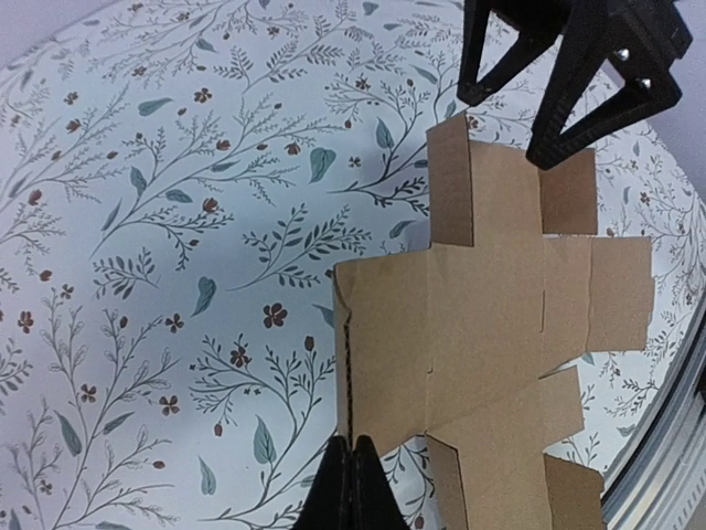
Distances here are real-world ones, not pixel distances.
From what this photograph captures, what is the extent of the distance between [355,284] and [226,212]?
15.3 cm

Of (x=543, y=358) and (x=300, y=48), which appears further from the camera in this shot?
(x=300, y=48)

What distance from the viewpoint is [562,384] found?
9.57 inches

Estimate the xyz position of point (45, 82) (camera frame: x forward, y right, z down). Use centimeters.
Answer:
(27.3, -31.7, -18.4)

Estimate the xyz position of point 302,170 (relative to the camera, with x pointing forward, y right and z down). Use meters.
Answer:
(0.279, -0.036, -0.067)

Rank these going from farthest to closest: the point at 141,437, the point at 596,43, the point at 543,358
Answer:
the point at 543,358, the point at 141,437, the point at 596,43

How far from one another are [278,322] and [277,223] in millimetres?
70

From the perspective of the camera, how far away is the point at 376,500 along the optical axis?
0.063 metres

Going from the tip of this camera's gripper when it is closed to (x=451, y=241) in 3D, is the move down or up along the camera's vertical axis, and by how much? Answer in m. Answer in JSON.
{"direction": "up", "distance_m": 0.061}

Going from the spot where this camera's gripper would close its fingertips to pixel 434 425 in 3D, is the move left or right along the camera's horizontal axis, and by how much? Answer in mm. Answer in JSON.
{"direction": "right", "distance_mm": 47}

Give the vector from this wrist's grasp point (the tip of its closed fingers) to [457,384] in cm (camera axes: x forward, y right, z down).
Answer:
(10.6, 6.0, 1.8)

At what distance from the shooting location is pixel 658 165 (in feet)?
1.203

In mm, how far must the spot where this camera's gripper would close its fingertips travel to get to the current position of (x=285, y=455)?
147

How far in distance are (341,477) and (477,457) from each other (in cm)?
16.8

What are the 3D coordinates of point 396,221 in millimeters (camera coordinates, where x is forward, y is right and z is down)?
(277, 34, -28)

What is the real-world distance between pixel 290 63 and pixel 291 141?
0.304 feet

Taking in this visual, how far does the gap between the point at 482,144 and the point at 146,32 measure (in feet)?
1.164

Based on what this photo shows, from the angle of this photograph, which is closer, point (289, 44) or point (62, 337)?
point (62, 337)

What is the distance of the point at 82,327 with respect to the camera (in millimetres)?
216

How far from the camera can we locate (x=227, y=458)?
8.18 inches

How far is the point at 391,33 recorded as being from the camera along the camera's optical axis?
34.8 cm

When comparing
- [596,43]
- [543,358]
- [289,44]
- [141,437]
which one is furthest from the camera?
[289,44]

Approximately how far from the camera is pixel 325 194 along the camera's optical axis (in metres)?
0.275

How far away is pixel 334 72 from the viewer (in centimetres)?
31.7

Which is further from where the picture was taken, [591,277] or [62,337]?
[591,277]

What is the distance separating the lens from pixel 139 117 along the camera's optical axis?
0.898 ft

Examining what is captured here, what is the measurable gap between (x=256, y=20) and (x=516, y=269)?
1.121 feet
